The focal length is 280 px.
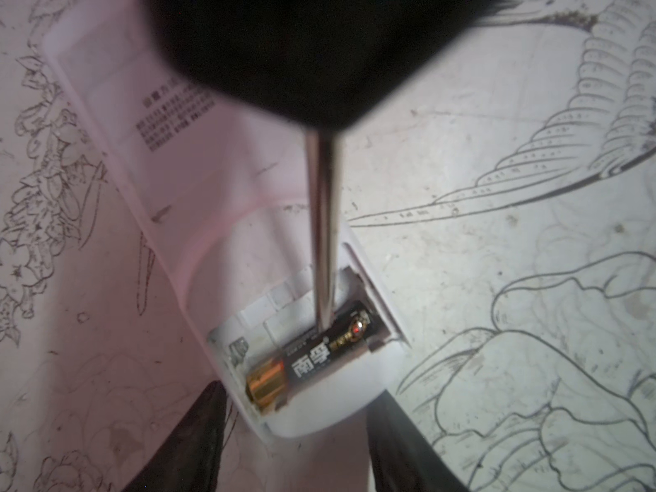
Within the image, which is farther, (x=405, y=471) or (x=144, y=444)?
(x=144, y=444)

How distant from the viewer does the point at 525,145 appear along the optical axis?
10.4 cm

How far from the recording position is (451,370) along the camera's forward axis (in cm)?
10.2

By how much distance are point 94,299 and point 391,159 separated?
11.8 centimetres

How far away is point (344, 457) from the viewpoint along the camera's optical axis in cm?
10.0

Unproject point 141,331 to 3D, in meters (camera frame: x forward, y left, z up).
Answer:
(0.095, 0.068, -0.029)

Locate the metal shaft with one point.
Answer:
(323, 221)

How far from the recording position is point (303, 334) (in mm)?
89

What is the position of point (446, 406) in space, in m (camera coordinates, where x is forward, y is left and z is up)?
(0.102, -0.040, -0.051)

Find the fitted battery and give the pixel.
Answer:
(312, 355)

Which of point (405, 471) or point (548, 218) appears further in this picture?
point (548, 218)

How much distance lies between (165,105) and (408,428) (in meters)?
0.109

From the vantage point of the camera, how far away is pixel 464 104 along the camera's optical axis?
102 millimetres

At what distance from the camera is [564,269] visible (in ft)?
0.344

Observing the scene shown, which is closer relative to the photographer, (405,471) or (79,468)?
(405,471)

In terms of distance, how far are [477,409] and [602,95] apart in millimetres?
107

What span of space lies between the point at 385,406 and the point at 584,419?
7.3 cm

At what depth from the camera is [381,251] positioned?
0.100 meters

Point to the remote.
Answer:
(213, 179)

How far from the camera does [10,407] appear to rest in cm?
9.1
